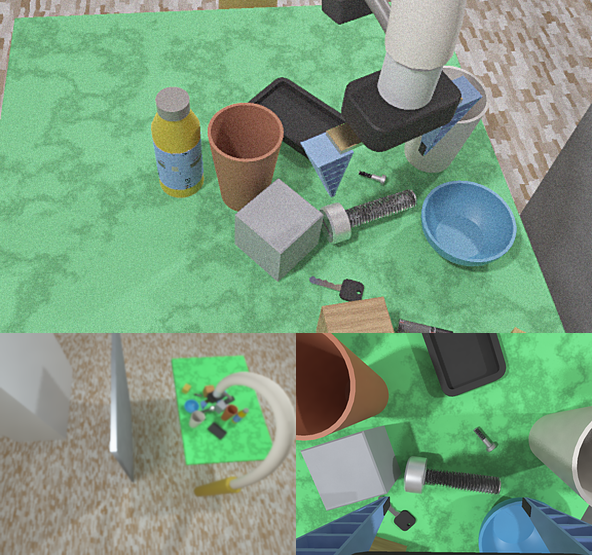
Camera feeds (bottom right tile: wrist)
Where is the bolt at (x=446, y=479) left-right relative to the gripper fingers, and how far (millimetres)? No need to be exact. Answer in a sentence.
That's 7 mm left.
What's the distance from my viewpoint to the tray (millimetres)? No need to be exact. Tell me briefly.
Somewhere near 204 mm.
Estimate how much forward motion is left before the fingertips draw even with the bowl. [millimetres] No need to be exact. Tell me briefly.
Around 74 mm forward.
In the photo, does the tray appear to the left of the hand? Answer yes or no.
No
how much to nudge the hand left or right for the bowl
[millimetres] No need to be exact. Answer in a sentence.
My estimate is 69 mm right.
